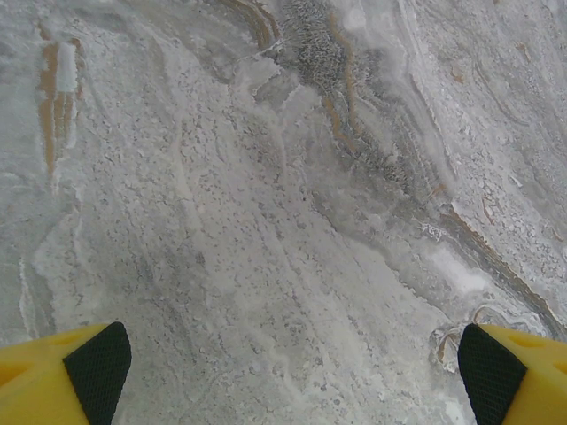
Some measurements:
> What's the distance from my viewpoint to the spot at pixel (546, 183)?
approx. 20.1 centimeters
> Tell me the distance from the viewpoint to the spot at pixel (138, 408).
approx. 11.6 centimeters
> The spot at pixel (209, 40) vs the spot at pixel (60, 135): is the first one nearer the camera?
no
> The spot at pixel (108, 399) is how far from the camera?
approx. 8.4 centimeters
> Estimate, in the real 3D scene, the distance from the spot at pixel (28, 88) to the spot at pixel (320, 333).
approx. 14.2 centimeters
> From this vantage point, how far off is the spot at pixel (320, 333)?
approx. 14.1 centimeters
